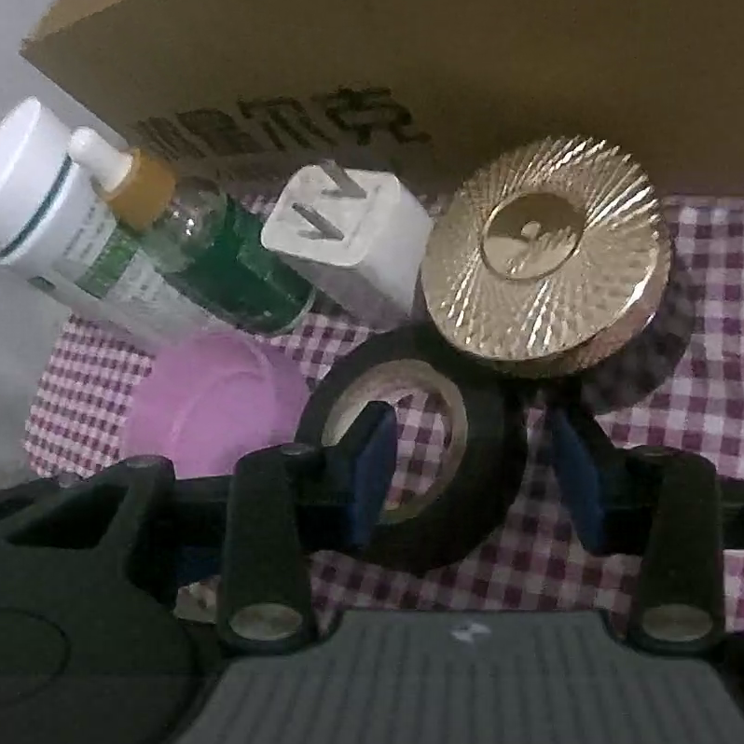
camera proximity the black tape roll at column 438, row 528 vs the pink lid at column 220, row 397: The black tape roll
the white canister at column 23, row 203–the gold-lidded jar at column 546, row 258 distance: 157 millimetres
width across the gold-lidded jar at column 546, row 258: 52 millimetres
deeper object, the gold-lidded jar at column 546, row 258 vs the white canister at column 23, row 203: The white canister
